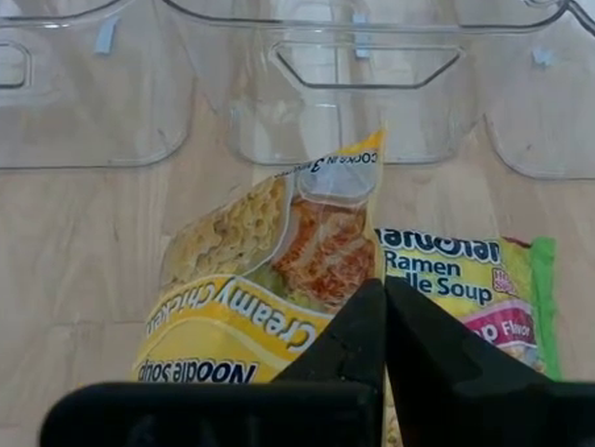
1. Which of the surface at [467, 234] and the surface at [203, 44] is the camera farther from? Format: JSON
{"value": "surface at [467, 234]"}
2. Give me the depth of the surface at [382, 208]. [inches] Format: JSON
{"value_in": 9.3}
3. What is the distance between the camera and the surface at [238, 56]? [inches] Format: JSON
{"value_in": 6.9}
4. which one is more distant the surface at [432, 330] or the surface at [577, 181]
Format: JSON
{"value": "surface at [577, 181]"}
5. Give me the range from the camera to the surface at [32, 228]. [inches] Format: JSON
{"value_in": 9.3}
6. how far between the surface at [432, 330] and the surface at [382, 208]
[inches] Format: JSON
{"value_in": 6.6}
